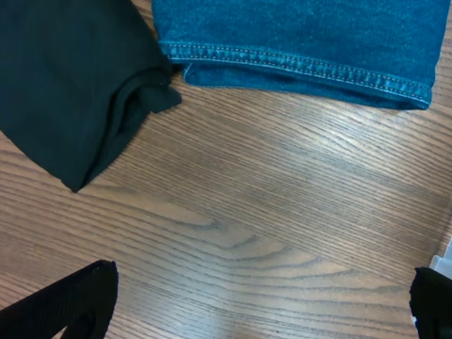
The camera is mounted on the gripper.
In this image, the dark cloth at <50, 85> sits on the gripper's left.
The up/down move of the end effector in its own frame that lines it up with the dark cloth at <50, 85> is 3.1 cm up.
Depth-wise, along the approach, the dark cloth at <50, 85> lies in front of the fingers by 15.3 cm.
